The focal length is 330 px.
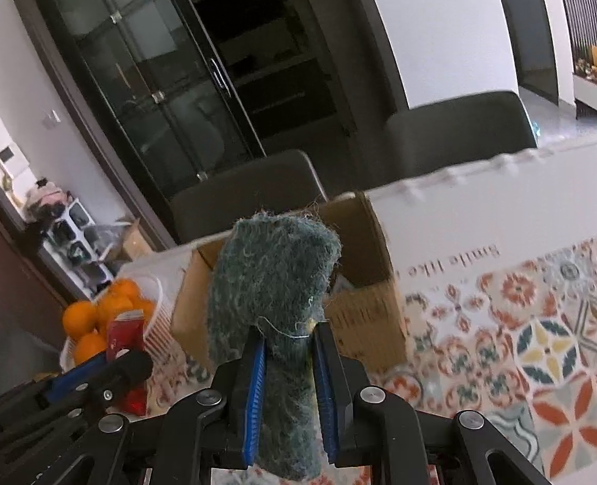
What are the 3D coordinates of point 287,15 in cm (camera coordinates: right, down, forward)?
(-9.1, -234.3, 276.2)

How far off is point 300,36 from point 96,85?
7.640ft

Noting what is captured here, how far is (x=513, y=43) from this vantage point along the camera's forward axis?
241.9cm

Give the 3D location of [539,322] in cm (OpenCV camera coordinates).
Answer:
(29.5, 9.4, 30.9)

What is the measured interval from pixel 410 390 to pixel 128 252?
174.5cm

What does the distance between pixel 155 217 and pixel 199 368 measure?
1.581 m

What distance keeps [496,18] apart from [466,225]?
1.240m

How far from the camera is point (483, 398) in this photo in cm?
27.9

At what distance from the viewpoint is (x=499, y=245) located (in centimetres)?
42.4

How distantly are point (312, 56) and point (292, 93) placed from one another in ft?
1.452

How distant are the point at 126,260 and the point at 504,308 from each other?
1.847m

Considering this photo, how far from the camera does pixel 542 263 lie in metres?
0.366

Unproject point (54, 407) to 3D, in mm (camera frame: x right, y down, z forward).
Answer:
(-101, 68, 94)

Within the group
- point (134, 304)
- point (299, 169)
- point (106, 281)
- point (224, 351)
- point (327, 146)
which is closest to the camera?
point (224, 351)

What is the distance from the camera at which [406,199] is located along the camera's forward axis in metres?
0.597

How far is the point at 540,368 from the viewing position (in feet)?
0.881

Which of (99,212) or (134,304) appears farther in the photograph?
(99,212)

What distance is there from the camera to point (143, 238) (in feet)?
5.893

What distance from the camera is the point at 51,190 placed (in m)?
1.536

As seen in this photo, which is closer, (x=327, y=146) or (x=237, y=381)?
(x=237, y=381)

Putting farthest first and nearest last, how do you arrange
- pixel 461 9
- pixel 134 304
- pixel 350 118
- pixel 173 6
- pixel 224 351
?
pixel 350 118 → pixel 173 6 → pixel 461 9 → pixel 134 304 → pixel 224 351

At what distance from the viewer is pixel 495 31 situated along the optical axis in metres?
1.022

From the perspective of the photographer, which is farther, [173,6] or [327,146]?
[327,146]
